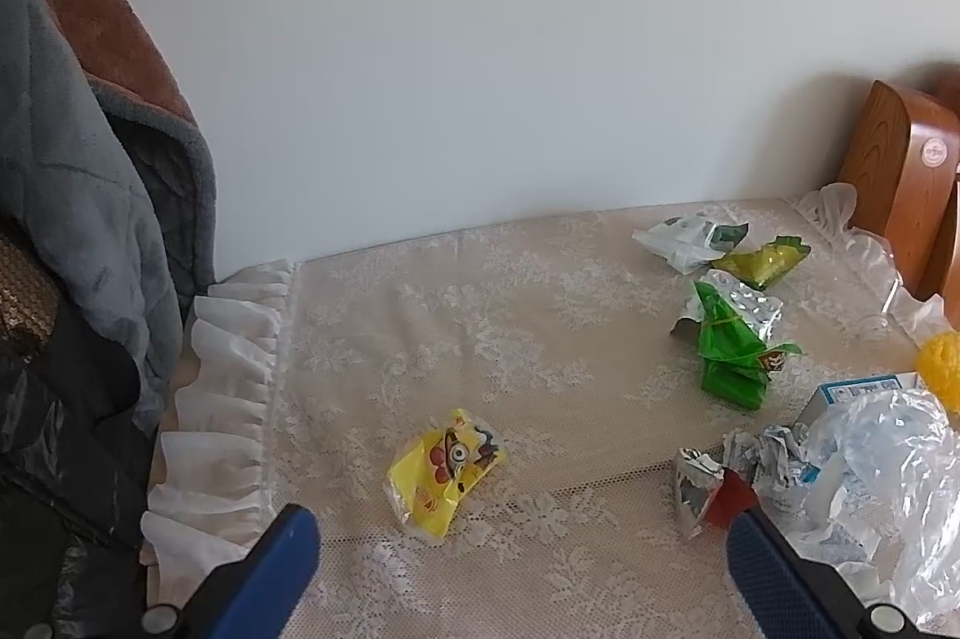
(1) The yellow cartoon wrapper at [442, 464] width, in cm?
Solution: 4.3 cm
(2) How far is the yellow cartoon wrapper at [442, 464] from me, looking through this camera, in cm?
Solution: 28.3 cm
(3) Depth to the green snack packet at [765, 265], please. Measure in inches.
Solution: 16.1 in
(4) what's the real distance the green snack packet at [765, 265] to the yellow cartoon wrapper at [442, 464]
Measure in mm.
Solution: 332 mm
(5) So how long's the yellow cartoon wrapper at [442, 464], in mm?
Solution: 75 mm
